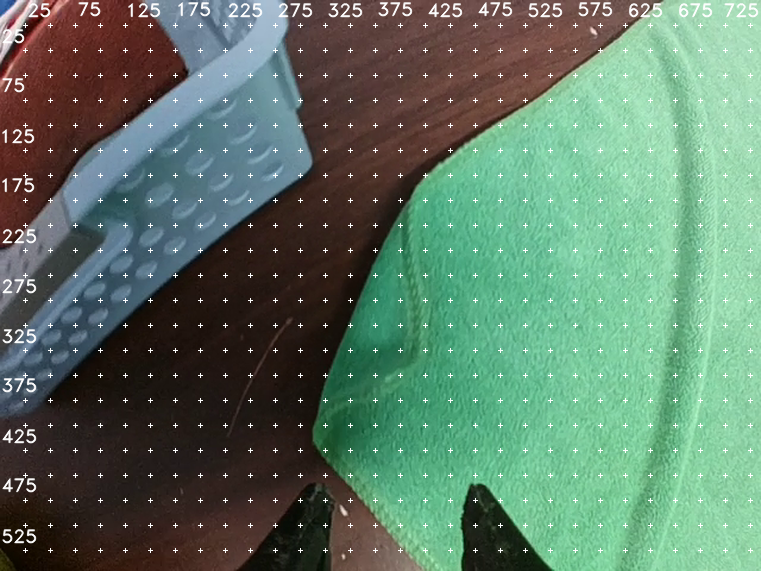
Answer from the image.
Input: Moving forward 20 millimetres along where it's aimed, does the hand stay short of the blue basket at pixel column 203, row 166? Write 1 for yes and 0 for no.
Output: 1
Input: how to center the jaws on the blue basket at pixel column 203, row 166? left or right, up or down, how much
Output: left: 54 millimetres; up: 79 millimetres
